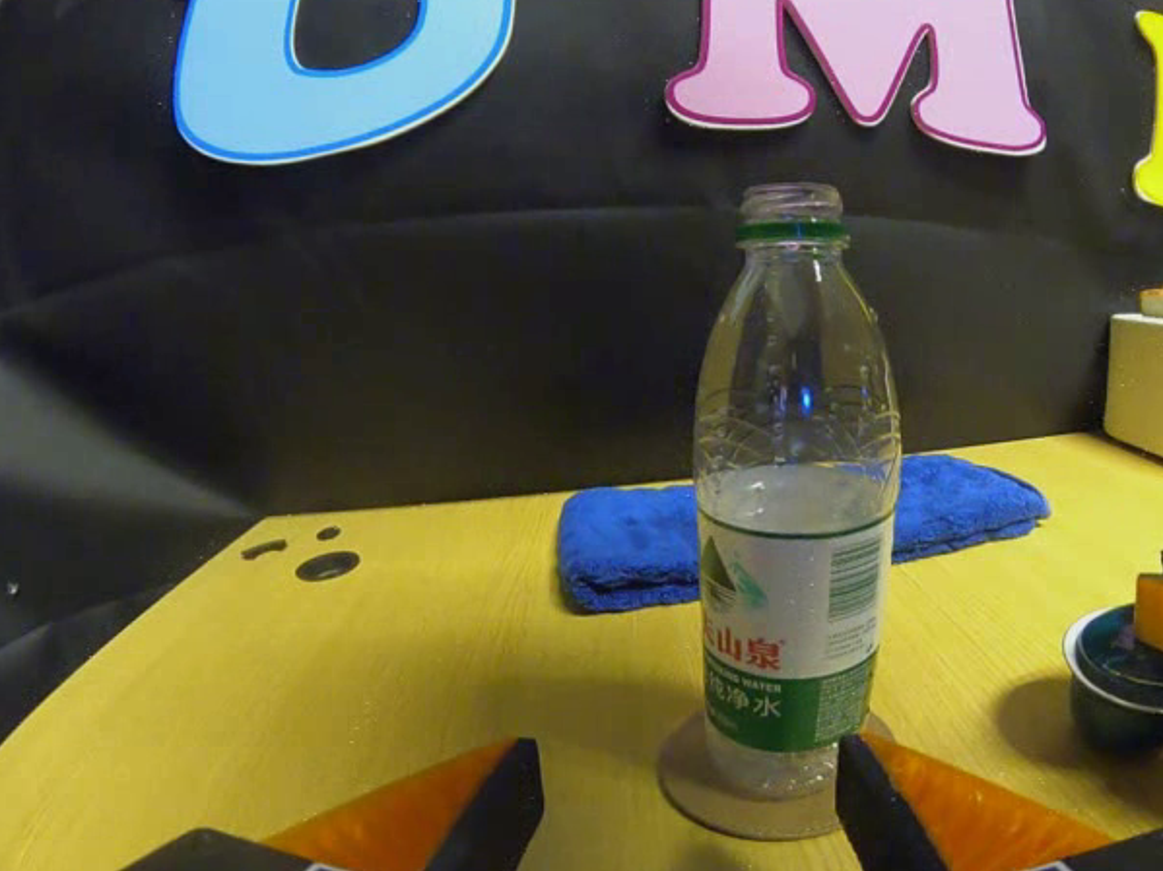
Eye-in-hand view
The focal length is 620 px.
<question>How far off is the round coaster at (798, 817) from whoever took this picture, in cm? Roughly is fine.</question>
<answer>It's 18 cm away.</answer>
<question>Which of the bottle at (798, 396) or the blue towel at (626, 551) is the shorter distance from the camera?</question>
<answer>It looks like the bottle is nearer.</answer>
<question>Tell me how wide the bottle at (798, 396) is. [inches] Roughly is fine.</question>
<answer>Just about 2 in.</answer>
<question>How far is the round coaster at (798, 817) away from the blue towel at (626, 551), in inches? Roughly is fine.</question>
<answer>9 in</answer>
